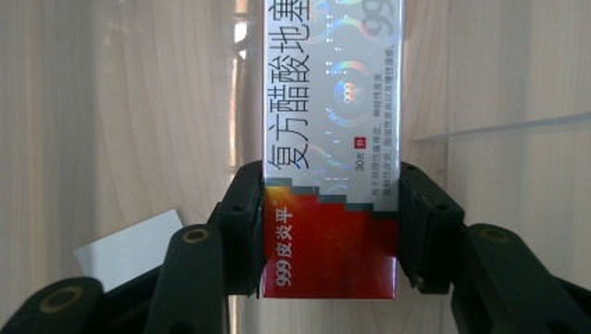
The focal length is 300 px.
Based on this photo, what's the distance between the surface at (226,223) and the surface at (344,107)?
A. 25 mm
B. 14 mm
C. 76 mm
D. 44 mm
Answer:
D
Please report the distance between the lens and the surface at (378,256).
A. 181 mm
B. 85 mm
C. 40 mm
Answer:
B
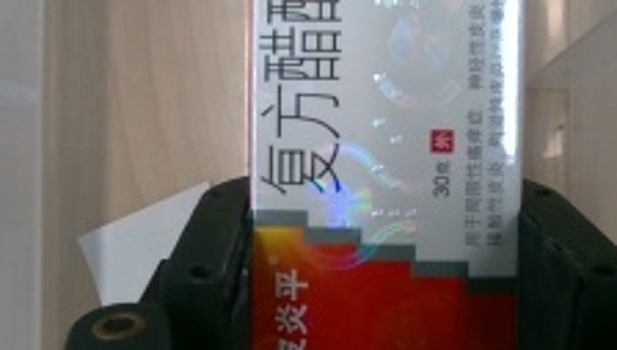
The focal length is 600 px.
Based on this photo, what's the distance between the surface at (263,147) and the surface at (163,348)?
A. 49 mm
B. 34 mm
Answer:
B
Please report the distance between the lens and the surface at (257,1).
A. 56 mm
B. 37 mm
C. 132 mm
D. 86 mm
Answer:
D
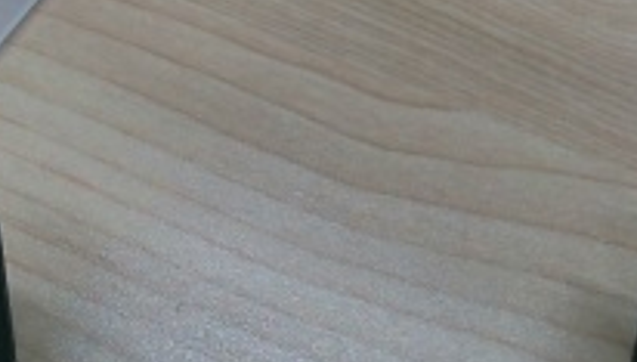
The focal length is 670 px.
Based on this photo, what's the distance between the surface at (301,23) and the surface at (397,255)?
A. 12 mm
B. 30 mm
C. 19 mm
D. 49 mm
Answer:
D
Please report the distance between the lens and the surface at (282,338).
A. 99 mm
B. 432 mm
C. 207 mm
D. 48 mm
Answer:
A
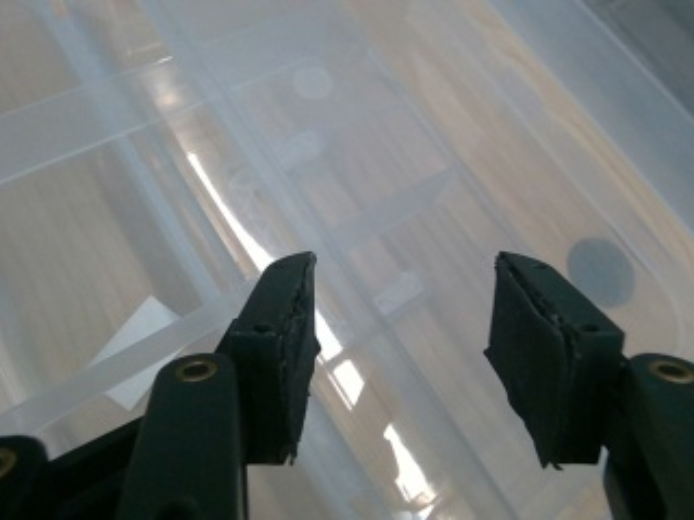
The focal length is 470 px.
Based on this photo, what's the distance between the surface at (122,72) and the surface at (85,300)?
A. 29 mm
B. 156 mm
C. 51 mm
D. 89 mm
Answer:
B
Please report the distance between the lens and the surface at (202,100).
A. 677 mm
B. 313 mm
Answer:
B
